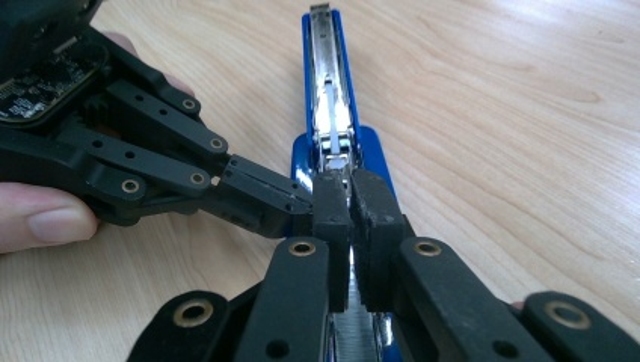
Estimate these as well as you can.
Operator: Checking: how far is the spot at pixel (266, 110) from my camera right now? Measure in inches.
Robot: 8.7 in.
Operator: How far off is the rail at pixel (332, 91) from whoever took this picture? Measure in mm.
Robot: 172 mm.
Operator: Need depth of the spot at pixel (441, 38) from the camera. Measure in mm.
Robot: 248 mm.
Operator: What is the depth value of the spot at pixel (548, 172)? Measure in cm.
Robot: 16.7 cm.
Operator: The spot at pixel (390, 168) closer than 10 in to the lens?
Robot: Yes.
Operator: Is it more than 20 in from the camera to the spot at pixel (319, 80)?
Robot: No.
